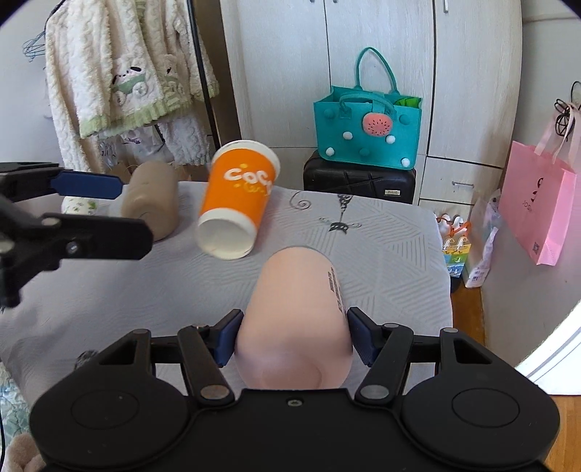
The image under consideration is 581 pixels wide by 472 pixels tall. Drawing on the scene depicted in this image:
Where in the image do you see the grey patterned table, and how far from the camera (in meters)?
[385, 254], 0.270 meters

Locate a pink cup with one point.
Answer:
(296, 312)

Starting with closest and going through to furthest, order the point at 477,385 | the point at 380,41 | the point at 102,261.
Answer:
the point at 477,385
the point at 102,261
the point at 380,41

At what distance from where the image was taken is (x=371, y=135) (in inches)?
25.90

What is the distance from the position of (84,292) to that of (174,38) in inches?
34.18

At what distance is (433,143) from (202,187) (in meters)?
0.819

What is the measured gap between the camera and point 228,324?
11.6 cm

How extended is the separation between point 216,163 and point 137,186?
0.332ft

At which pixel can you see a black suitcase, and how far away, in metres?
(360, 182), 0.763 metres

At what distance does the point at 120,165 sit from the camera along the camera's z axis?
1.270 meters

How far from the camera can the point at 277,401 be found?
0.176ft

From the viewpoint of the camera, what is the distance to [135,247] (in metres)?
0.107

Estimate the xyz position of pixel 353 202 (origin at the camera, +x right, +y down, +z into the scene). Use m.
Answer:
(0.079, -0.065, 0.340)

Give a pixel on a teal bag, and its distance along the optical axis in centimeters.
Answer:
(367, 134), 68.3 centimeters

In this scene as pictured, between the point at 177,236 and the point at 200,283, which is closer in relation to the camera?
the point at 200,283

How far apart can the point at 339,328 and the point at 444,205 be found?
106.9 centimetres

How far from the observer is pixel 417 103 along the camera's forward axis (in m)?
0.649

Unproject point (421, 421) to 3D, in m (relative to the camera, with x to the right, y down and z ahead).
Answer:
(0.026, 0.034, 0.042)

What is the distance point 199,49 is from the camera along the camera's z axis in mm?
560

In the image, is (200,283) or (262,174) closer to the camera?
(200,283)

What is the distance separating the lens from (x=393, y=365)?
6.8cm
